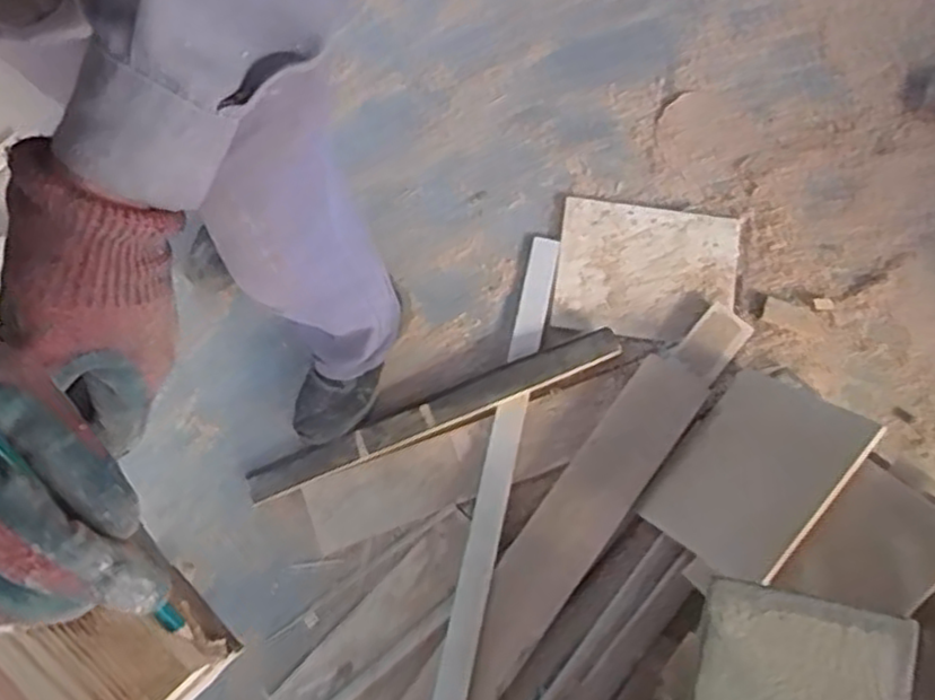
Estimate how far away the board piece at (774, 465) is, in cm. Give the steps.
Edge pixels: (834, 404), (708, 568)
Real size: about 30.7 cm
Size in the image = sqrt((834 - 708)^2 + (568 - 404)^2) = 207 px
Focal length: about 780 px
Distance from the camera = focal length * real size / size in the image = 780 * 30.7 / 207 = 115.7 cm
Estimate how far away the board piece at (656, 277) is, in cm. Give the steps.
Edge pixels: (558, 261), (736, 285)
Real size: about 29.9 cm
Size in the image = sqrt((736 - 558)^2 + (285 - 261)^2) = 180 px
Distance from the camera = focal length * real size / size in the image = 780 * 29.9 / 180 = 129.6 cm
